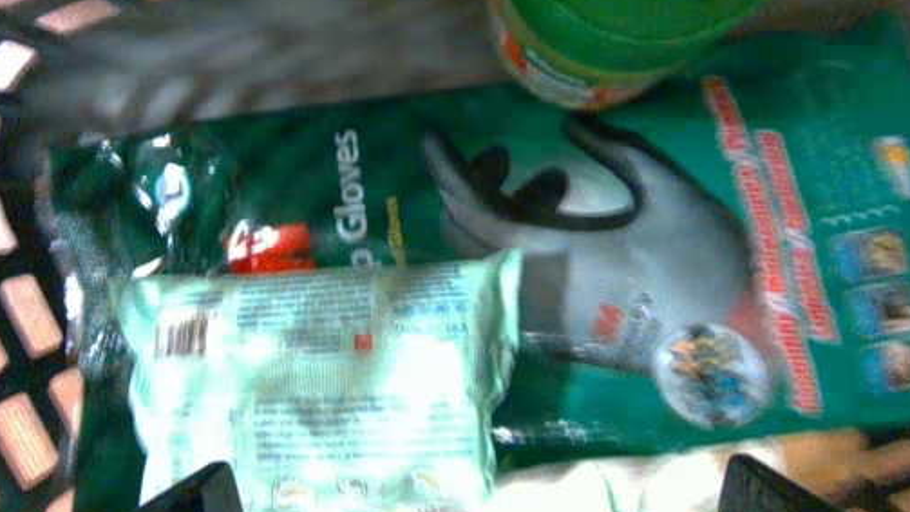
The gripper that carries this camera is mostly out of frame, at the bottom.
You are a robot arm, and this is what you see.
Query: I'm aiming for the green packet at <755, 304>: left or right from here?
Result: Should be right.
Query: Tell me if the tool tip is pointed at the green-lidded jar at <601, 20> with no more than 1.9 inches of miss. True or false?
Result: False.
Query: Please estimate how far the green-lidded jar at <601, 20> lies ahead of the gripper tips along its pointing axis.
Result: 6.8 centimeters.
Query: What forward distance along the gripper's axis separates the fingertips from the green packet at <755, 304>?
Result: The green packet at <755, 304> is 9.3 centimeters ahead.
